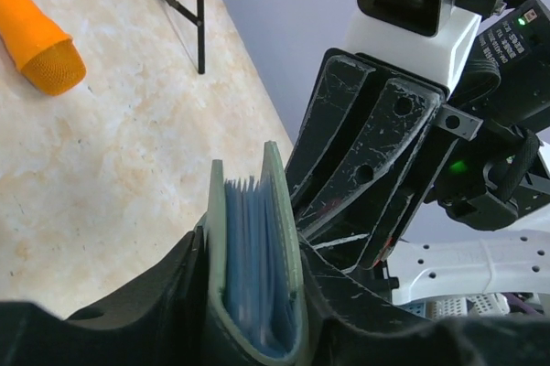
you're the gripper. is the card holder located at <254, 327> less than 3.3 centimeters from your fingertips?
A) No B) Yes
A)
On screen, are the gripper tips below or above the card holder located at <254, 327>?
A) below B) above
B)
